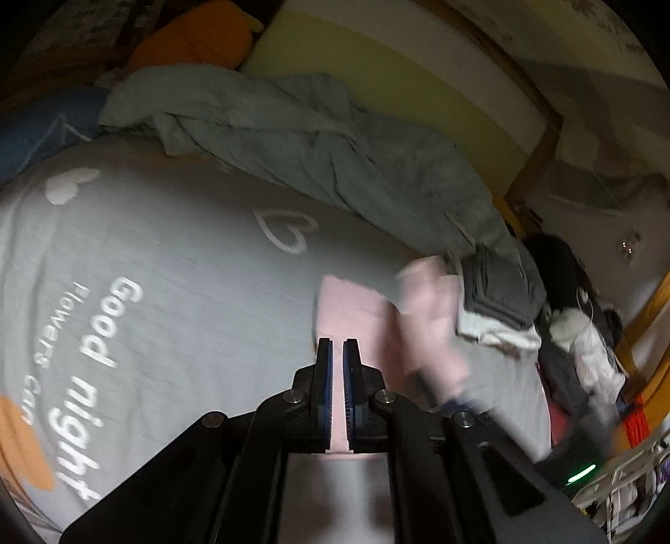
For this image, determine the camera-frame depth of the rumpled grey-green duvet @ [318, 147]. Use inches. About 22.3 inches.
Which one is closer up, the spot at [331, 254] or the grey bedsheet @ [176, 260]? The grey bedsheet @ [176, 260].
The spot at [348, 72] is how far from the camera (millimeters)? About 779 millimeters.
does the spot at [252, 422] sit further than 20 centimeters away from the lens No.
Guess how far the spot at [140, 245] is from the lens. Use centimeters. About 24.5 centimeters.
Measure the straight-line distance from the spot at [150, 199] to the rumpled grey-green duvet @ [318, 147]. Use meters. About 0.409 meters.
